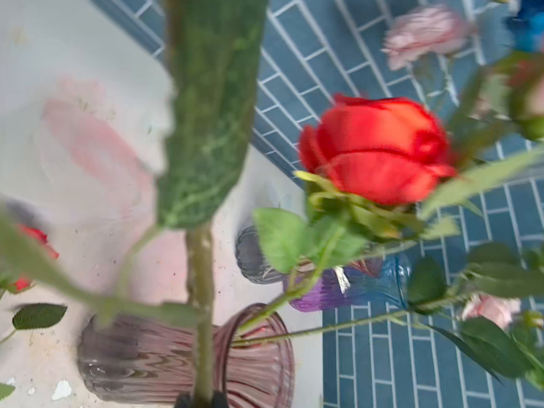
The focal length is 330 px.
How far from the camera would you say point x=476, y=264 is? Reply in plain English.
The depth of point x=476, y=264 is 315 mm.
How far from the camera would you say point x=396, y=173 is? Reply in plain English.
The depth of point x=396, y=173 is 195 mm.
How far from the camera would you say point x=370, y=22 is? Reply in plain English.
The depth of point x=370, y=22 is 516 mm.
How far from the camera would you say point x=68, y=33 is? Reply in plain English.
The depth of point x=68, y=33 is 388 mm.
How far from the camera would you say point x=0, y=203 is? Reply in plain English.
The depth of point x=0, y=203 is 286 mm.
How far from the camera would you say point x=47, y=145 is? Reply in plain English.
The depth of point x=47, y=145 is 339 mm.
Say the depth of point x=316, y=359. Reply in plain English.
In this image, the depth of point x=316, y=359 is roughly 798 mm.
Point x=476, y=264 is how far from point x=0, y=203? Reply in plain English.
The estimated distance from point x=476, y=264 to point x=0, y=203 is 443 mm.
